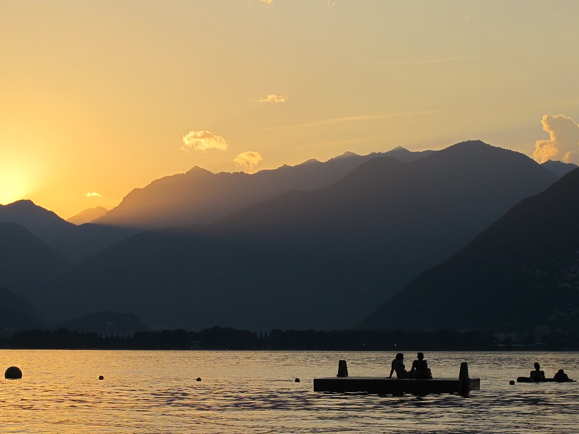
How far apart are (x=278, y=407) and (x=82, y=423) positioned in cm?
1840

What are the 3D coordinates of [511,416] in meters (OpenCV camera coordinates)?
(14.29, 12.82, 66.24)

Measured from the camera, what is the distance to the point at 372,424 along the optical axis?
58102 mm

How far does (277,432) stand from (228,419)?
9.23m

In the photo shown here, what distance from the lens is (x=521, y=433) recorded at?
54.0 m

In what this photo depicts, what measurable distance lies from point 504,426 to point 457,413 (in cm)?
925

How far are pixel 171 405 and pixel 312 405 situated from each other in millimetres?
10718

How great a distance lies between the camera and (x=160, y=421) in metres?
61.6

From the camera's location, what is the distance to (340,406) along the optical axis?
2864 inches

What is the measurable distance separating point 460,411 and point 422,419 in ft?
27.9

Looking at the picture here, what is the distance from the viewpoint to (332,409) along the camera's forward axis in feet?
229

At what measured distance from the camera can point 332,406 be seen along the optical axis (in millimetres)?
73602

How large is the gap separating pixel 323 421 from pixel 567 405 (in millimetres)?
25363

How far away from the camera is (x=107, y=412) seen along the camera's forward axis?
69.4m

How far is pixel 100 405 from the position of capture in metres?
77.5

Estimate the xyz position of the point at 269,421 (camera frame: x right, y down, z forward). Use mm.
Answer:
(-1174, 12221, 61467)

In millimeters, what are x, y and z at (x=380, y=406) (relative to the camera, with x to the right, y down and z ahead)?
(6420, 13353, 72330)

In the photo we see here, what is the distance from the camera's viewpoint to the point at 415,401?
7822 centimetres
